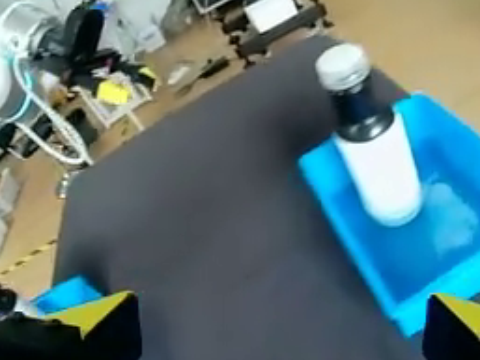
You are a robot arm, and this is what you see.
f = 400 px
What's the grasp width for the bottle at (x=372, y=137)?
approximately 0.064 metres
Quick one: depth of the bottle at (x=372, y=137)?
approximately 0.336 metres
